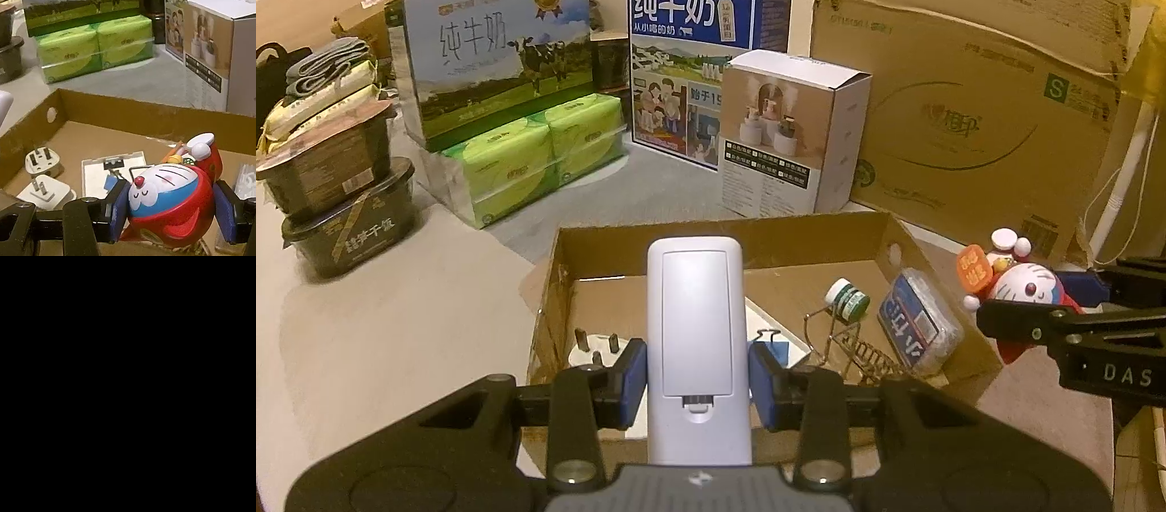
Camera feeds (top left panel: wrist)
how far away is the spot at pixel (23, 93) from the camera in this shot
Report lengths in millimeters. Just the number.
615
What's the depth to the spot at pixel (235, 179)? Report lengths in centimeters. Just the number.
36
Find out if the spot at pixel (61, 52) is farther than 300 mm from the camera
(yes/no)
Yes
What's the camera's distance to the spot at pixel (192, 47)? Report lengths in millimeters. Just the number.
455
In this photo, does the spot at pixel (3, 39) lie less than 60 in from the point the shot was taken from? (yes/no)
Yes
